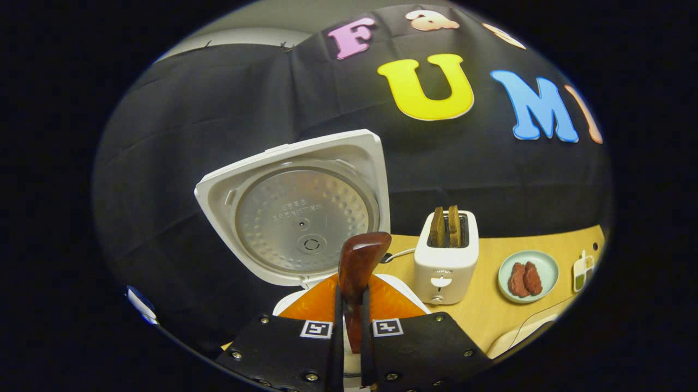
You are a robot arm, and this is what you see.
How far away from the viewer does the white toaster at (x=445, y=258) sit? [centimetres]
24.9 cm

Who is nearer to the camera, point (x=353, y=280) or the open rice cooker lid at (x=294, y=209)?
point (x=353, y=280)

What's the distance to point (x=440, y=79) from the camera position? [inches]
15.8 in

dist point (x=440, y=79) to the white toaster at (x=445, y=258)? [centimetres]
61.5 cm

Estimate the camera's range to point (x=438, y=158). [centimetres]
52.3 cm

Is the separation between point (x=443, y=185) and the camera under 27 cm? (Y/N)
N

